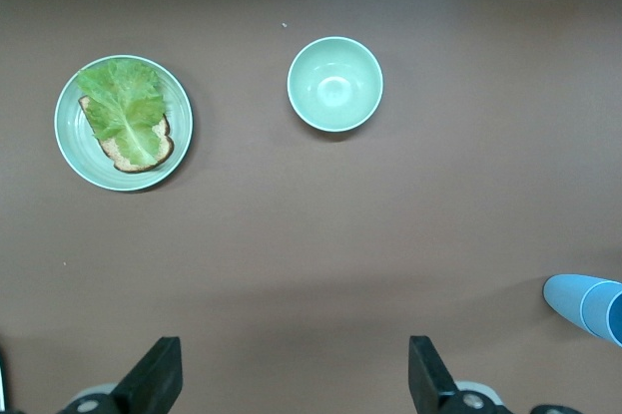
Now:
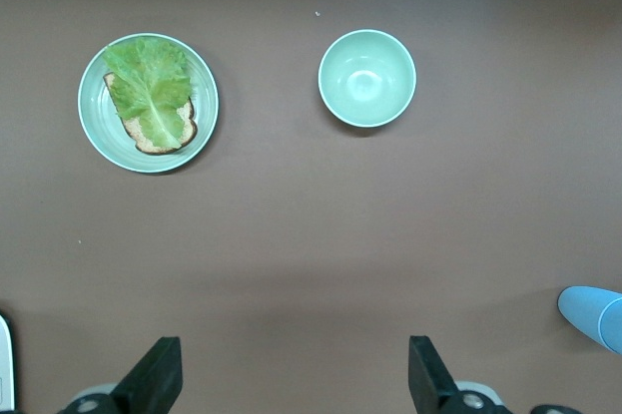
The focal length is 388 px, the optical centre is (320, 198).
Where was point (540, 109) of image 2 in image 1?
[510, 102]
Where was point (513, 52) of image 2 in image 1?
[479, 48]
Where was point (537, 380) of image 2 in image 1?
[528, 371]
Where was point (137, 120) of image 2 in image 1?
[113, 140]
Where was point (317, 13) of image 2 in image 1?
[284, 24]
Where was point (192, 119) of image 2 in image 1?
[168, 135]
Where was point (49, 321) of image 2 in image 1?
[38, 345]
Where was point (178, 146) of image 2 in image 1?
[154, 162]
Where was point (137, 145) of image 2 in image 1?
[115, 164]
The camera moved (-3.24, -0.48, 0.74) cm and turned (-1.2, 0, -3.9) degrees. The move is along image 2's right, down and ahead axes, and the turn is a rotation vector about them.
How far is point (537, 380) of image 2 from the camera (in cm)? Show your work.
Same point in image 1: (528, 371)
Lens distortion: small
Corrected for the turn = (528, 371) rotated by (1.2, 0, 3.9) degrees = (514, 375)
Parallax in x = 514 - 537 = -23 px
Pixels from centre = 514 - 320 = 194 px
Depth = (focal length * move right - pixels from centre * move ahead) / parallax = (388 * (-3.24) - 194 * 0.74) / (-23) = (-1257.12 - 143.56) / (-23) = -1400.68 / (-23) = 60.9 cm
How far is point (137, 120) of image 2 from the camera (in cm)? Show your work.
Same point in image 1: (113, 140)
Lens distortion: small
Corrected for the turn = (113, 140) rotated by (1.2, 0, 3.9) degrees = (117, 118)
Parallax in x = 117 - 137 = -20 px
Pixels from centre = 117 - 320 = -203 px
Depth = (focal length * move right - pixels from centre * move ahead) / parallax = (388 * (-3.24) - (-203) * 0.74) / (-20) = (-1257.12 - (-150.22)) / (-20) = -1106.9 / (-20) = 55.3 cm
